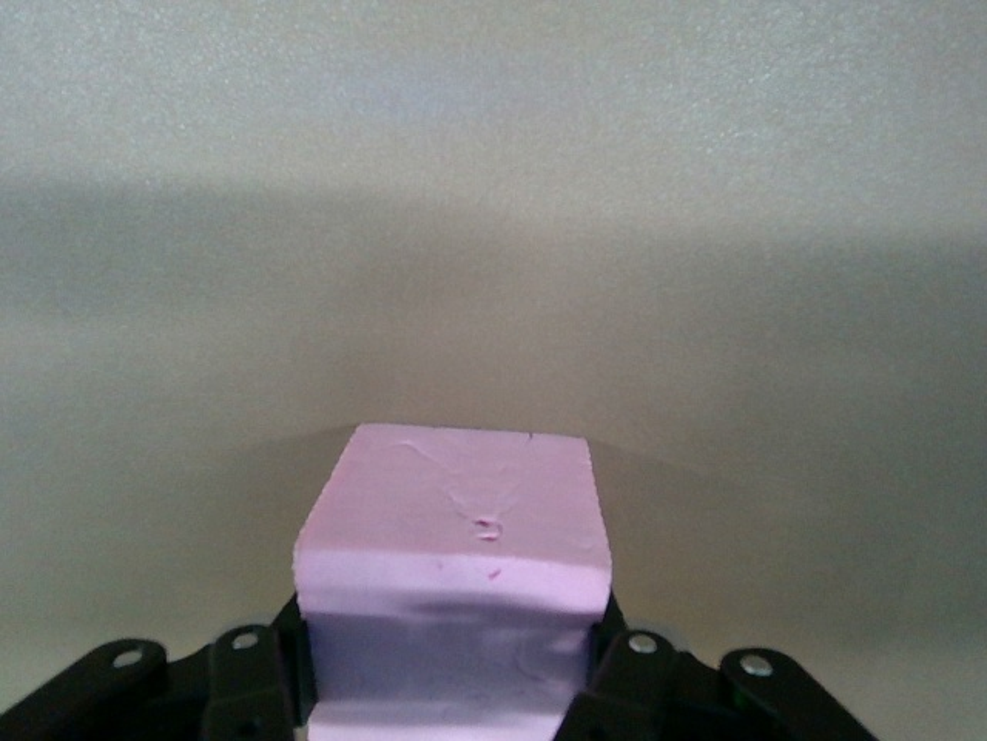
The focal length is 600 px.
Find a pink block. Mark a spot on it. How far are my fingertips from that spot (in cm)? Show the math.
Where the fingertips would meet: at (460, 603), depth ≈ 16.4 cm
Pink block: at (454, 554), depth ≈ 11.7 cm
Forward = object depth - fingertip depth = 11.7 - 16.4 = -4.7 cm
Right of the fingertips ≈ 0.2 cm
Down from the fingertips ≈ -2.7 cm
Straight-line distance = √(forward² + right² + down²) = √((-4.7)² + 0.2² + (-2.7)²) = 5.4 cm
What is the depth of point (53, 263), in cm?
15.2
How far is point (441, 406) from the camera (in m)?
0.162
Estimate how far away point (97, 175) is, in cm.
14.4
